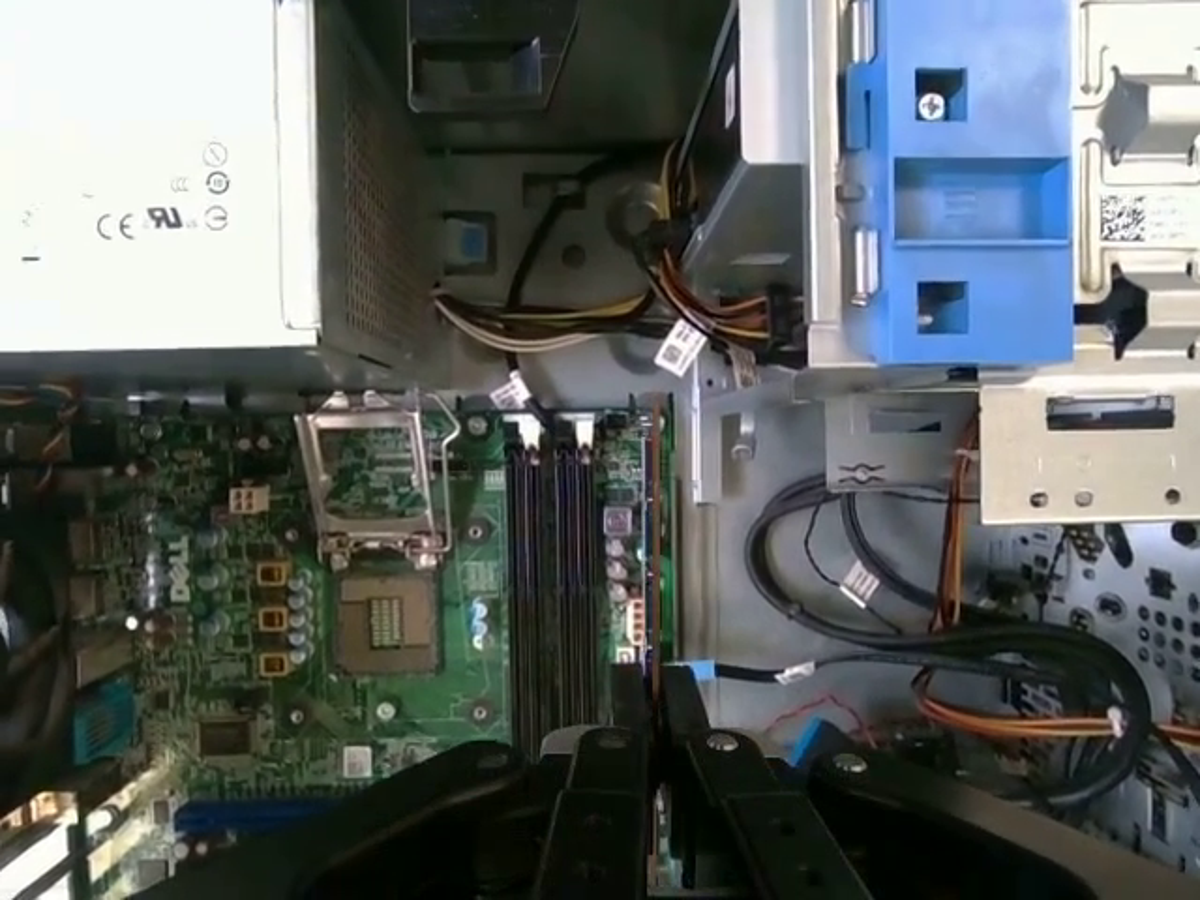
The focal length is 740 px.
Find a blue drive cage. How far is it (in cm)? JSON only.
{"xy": [957, 188], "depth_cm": 15.4}
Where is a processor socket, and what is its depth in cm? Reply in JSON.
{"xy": [385, 621], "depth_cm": 30.1}
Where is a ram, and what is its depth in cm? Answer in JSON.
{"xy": [657, 565], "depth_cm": 29.7}
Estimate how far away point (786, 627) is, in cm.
31.9
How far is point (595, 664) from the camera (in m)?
0.300
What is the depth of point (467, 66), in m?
0.160
